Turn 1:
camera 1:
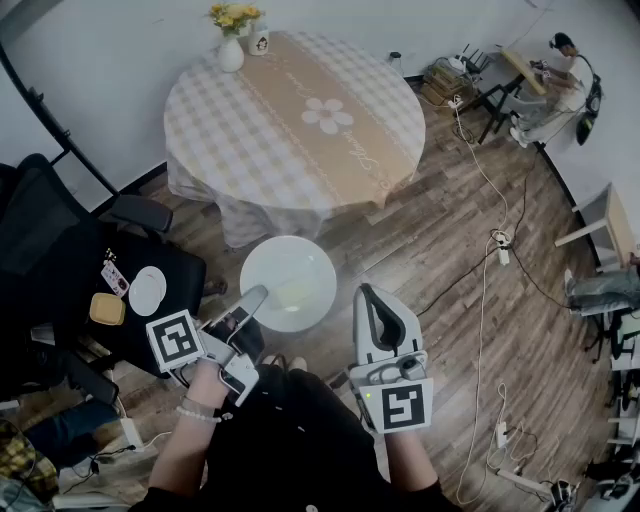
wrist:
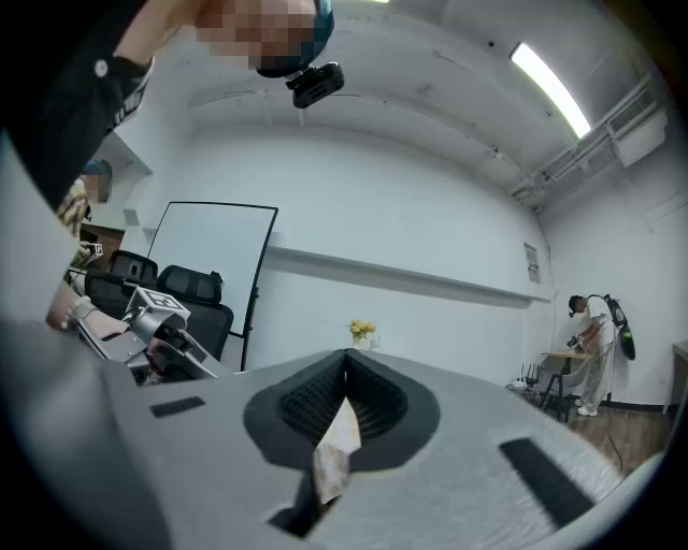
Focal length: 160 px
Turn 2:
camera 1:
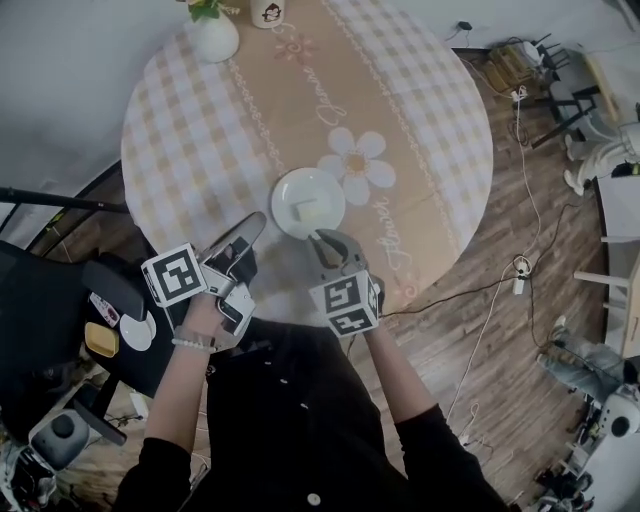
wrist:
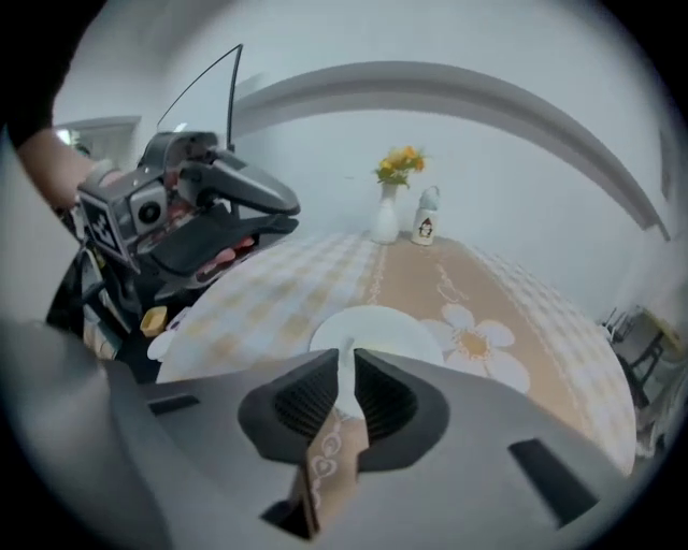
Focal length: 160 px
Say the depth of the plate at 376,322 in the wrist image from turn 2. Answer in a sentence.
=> The plate at 376,322 in the wrist image from turn 2 appears at a camera distance of 0.22 meters.
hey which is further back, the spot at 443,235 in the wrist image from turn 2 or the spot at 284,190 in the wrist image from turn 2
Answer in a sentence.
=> Seen from the camera, of the spot at 443,235 in the wrist image from turn 2 and the spot at 284,190 in the wrist image from turn 2 the further one is the spot at 443,235 in the wrist image from turn 2.
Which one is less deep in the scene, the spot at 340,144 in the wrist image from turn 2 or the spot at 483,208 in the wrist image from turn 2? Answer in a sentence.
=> Between the spot at 340,144 in the wrist image from turn 2 and the spot at 483,208 in the wrist image from turn 2, the one more in the foreground is the spot at 483,208 in the wrist image from turn 2.
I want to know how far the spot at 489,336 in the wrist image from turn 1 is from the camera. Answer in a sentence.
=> The distance from the camera to the spot at 489,336 in the wrist image from turn 1 is 1.32 meters.
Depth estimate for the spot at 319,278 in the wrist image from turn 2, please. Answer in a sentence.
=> The range from the camera to the spot at 319,278 in the wrist image from turn 2 is 0.34 meters.
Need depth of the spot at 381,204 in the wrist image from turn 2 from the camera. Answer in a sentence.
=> The distance between the lens and the spot at 381,204 in the wrist image from turn 2 is 0.52 meters.
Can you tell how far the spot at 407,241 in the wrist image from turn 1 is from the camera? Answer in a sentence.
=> The spot at 407,241 in the wrist image from turn 1 appears at a camera distance of 1.30 meters.
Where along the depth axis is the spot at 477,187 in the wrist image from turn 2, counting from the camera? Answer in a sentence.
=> The camera depth at the spot at 477,187 in the wrist image from turn 2 is 0.57 meters.
